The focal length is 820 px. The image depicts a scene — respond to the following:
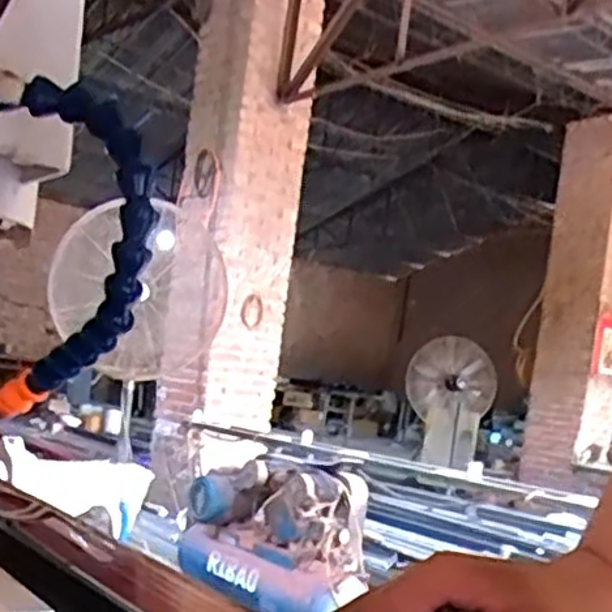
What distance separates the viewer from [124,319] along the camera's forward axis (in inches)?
12.77

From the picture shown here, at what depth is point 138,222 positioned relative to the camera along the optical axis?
1.032ft

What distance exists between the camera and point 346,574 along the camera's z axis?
271.3cm

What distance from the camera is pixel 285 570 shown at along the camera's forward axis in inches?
112.02

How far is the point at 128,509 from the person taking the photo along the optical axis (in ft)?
2.722

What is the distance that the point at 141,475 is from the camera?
2.805 ft

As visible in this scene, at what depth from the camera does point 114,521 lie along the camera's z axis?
815 millimetres

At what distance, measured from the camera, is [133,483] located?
0.841m

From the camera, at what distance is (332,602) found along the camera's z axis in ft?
8.765
